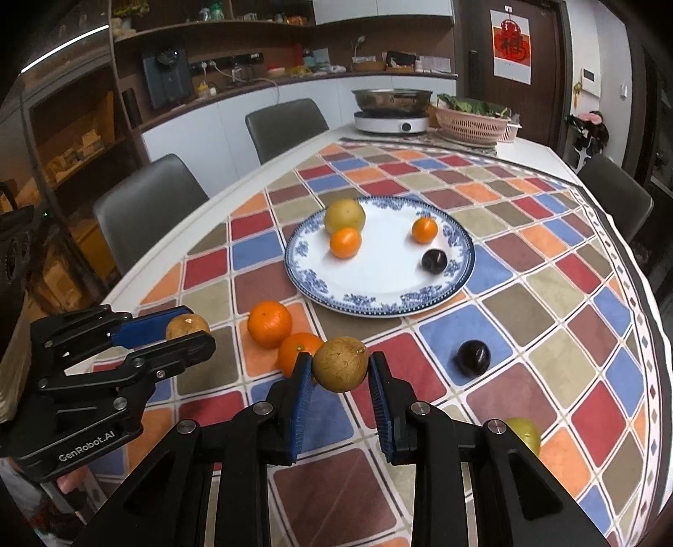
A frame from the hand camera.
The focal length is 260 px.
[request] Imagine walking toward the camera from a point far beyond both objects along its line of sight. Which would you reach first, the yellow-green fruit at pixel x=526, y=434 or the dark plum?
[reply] the dark plum
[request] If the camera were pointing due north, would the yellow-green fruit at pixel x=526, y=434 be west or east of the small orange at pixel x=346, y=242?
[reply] east
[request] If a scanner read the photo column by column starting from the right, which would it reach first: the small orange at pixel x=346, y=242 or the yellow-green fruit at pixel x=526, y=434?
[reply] the yellow-green fruit
